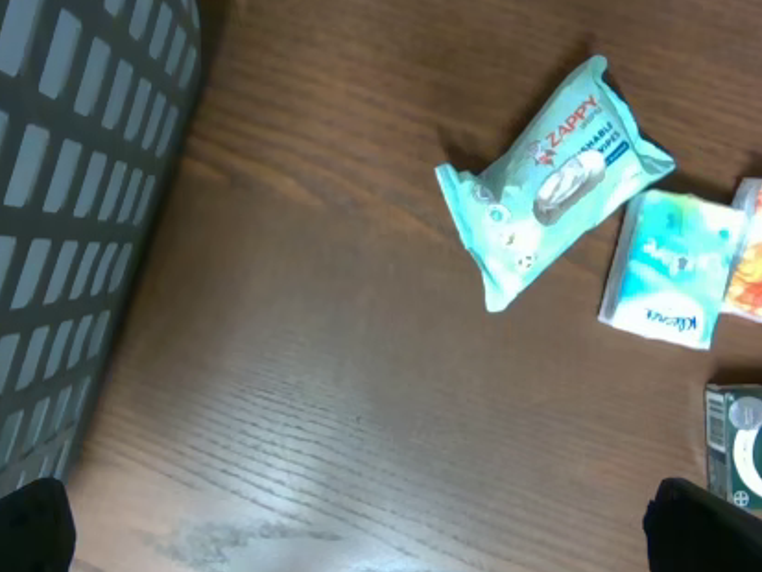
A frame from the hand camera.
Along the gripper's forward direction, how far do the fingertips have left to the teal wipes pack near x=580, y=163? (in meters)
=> about 0.226 meters
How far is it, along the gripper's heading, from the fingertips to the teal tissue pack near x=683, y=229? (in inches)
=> about 8.5 inches
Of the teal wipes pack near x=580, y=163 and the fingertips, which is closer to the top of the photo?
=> the teal wipes pack near x=580, y=163
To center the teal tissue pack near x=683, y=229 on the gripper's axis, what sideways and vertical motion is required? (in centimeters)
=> 16.8 centimeters right; 2.8 centimeters down
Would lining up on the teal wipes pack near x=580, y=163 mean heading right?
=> yes
